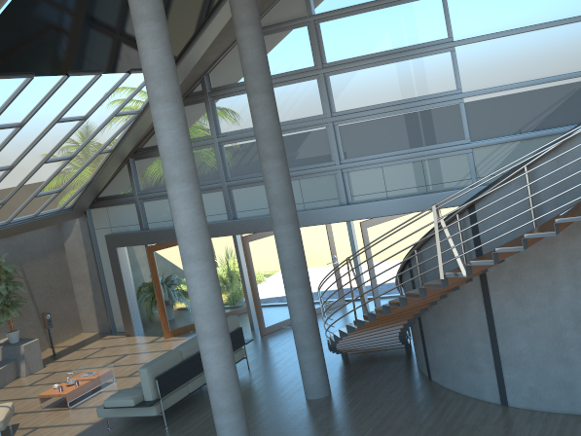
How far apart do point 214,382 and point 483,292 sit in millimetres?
3408

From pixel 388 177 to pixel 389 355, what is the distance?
3439 millimetres

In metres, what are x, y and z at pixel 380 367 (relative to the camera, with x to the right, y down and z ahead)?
(1.38, 2.30, 13.23)

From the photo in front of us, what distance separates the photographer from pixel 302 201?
16.4m

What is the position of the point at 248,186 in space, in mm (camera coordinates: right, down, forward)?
(-810, -618, 16907)

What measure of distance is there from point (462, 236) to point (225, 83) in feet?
25.2

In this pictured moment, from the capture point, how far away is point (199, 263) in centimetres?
1003

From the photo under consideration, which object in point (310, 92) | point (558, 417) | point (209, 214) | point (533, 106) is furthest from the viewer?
point (209, 214)

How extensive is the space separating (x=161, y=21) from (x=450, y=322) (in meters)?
5.22

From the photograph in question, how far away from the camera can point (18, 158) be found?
48.5 ft

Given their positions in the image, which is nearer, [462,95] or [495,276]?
[495,276]

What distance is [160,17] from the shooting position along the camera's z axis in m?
9.79

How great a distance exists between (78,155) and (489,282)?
9009 mm

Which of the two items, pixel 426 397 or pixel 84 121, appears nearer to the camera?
pixel 426 397

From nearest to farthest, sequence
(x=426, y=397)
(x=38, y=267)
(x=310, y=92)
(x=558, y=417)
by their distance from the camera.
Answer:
(x=558, y=417) < (x=426, y=397) < (x=310, y=92) < (x=38, y=267)

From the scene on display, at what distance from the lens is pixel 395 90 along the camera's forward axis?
49.9 feet

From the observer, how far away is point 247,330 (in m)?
17.5

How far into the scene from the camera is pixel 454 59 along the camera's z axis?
48.2ft

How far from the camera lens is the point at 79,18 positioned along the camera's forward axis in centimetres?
1182

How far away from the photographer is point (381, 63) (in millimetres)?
15211

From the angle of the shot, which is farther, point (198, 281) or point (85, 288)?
point (85, 288)

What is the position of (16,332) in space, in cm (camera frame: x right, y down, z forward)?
(-548, 229, 1770)

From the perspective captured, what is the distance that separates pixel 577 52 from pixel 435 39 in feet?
7.87
